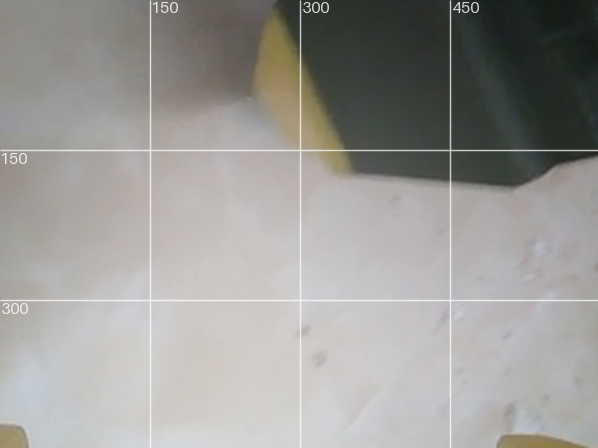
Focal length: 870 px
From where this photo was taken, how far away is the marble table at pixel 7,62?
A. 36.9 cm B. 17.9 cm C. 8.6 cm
B
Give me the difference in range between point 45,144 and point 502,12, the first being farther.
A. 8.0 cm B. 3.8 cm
B
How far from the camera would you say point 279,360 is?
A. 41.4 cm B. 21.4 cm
B
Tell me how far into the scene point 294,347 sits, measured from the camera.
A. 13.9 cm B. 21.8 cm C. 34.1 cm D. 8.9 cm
B
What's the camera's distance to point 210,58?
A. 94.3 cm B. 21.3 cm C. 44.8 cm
B
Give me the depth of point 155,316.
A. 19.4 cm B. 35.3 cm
A
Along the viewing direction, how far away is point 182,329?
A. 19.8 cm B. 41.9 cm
A
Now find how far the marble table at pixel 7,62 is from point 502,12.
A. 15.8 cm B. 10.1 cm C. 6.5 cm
B
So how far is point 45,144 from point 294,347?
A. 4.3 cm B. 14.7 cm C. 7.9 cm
C
